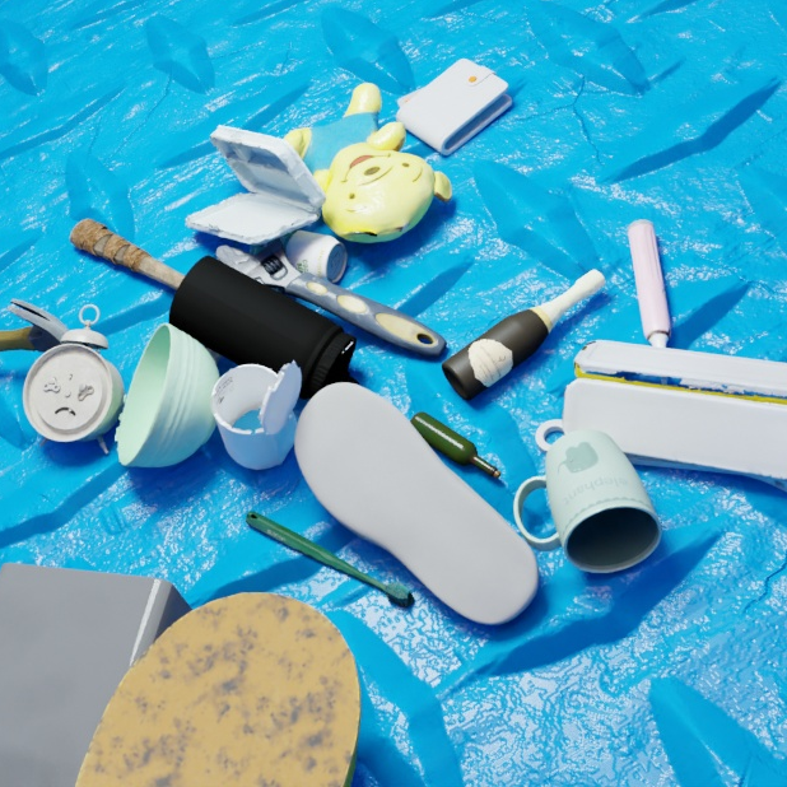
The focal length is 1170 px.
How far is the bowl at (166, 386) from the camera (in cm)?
118.6
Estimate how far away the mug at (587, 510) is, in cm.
100.3
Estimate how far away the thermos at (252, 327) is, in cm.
119.3
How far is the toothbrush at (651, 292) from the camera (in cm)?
113.0
